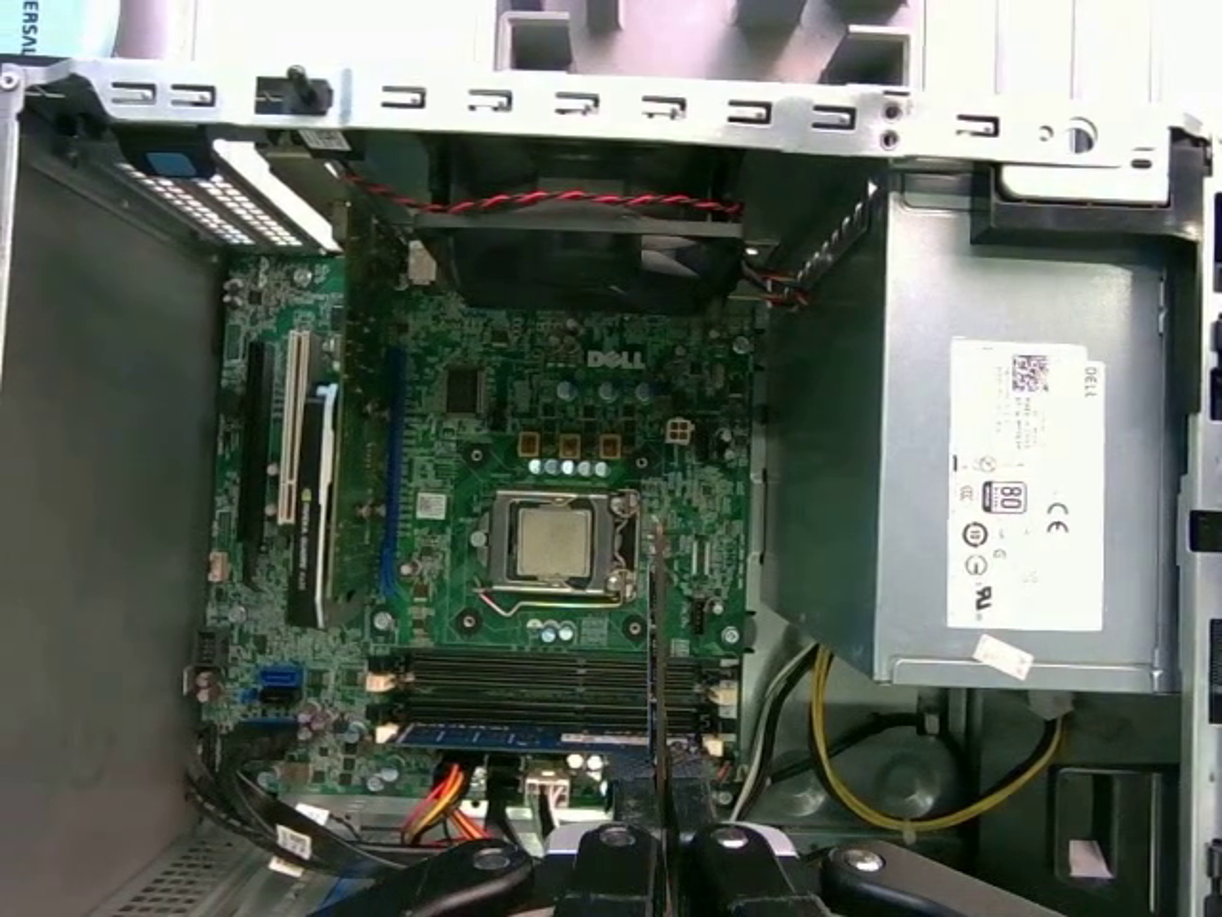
What does the processor socket near <558, 543> measure lengthwise? Give it in centimeters. Answer in JSON.
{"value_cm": 6.7}
Looking at the picture, what's the actual width of the processor socket near <558, 543>? Give it in centimeters. Answer in JSON.
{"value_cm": 4.5}
Give me the range from the camera to the processor socket near <558, 543>. Give it in centimeters. Answer in JSON.
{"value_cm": 33.8}
